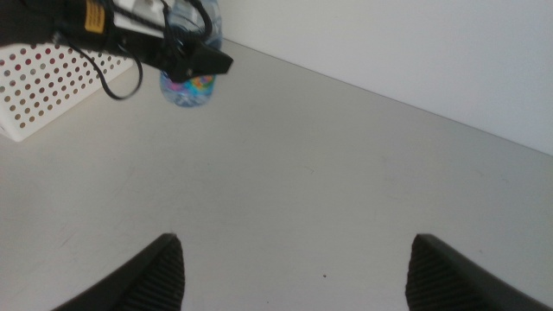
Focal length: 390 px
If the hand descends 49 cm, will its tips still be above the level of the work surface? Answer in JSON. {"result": false}
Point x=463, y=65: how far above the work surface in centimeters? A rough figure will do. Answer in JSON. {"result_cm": 9}
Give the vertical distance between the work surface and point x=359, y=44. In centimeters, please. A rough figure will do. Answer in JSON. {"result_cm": 8}
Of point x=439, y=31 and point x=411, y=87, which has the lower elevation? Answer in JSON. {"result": "point x=411, y=87"}
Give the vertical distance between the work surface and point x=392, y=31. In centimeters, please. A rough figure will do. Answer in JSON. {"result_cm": 11}
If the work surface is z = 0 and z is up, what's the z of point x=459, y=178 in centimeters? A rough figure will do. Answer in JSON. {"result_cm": 0}
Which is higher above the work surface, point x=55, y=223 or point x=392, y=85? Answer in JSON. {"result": "point x=392, y=85"}
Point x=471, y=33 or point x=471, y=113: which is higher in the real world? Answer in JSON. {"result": "point x=471, y=33"}
